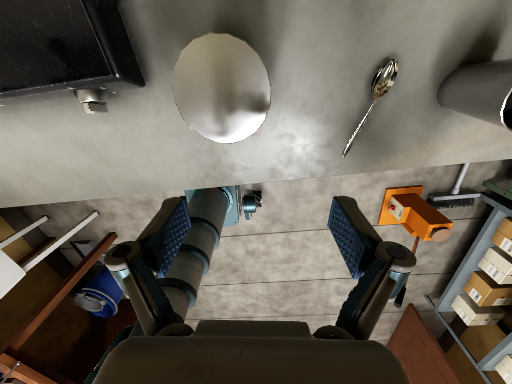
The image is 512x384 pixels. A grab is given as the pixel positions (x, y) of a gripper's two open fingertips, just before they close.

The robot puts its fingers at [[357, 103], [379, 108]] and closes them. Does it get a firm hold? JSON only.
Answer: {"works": true}

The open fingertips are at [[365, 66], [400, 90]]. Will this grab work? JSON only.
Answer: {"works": true}

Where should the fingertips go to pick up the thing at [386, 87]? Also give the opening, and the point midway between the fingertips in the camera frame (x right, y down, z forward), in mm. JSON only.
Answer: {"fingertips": [[359, 103], [376, 109]], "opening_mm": 28, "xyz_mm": [163, -124, 287]}

